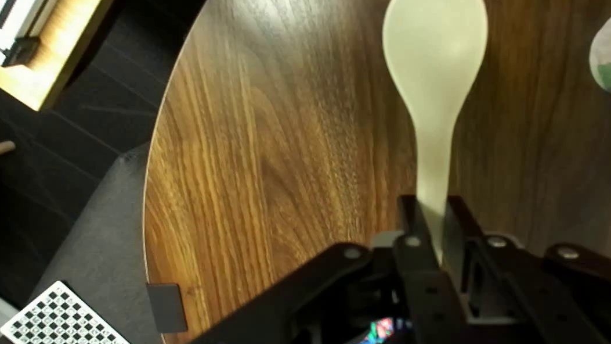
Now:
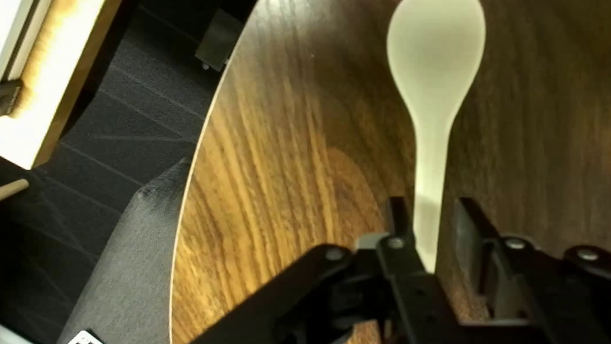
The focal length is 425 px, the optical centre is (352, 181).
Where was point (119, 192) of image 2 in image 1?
[101, 161]
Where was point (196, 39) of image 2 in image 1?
[185, 24]
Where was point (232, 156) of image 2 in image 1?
[192, 86]
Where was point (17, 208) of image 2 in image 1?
[2, 169]
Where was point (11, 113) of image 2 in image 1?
[28, 63]
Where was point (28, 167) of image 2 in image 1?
[36, 108]
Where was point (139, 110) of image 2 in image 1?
[126, 85]
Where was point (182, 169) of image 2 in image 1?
hidden
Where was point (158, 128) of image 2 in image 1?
[143, 104]
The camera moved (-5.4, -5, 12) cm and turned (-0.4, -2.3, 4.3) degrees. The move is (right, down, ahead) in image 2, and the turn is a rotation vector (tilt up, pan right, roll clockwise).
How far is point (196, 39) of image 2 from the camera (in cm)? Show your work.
Match in image 1: (185, 24)
Lens distortion: small
Without the rotation = (185, 24) rotated by (0.4, 2.3, -4.3) degrees = (193, 35)
Shift in y = 35 - 39 = -4 px, too small to triangulate
Estimated depth ≈ 115.9 cm
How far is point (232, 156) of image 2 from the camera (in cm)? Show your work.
Match in image 1: (192, 86)
Lens distortion: small
Without the rotation = (192, 86) rotated by (0.4, 2.3, -4.3) degrees = (204, 96)
Shift in y = 96 - 156 = -60 px
Pixels from centre = 96 - 181 = -85 px
Depth = (focal length × move down - pixels from centre × move ahead) / shift = (425 × (-5) - (-85) × 12) / (-60) = (-2125 - (-1020)) / (-60) = -1105 / (-60) = 18.4 cm
